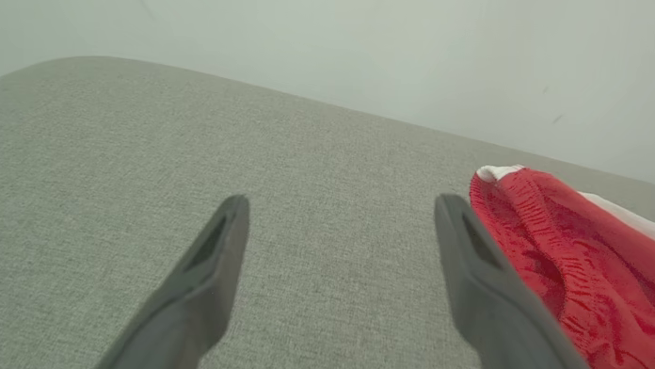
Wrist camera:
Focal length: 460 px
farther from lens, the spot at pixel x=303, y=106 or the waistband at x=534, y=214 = spot at pixel x=303, y=106
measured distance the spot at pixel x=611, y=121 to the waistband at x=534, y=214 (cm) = 47.1
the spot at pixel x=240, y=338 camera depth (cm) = 21.3
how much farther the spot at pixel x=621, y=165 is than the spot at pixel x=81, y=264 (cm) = 42.1
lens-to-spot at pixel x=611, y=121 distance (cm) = 62.7
